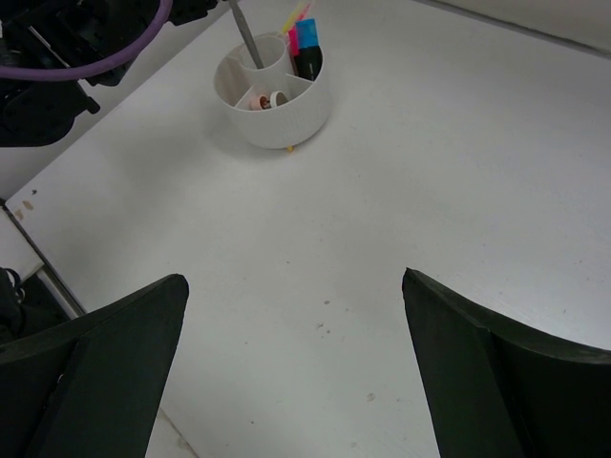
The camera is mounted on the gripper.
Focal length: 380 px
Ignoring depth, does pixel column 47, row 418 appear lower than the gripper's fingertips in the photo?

yes

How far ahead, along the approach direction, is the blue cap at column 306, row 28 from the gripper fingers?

approx. 41 centimetres

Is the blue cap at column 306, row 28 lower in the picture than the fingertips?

no

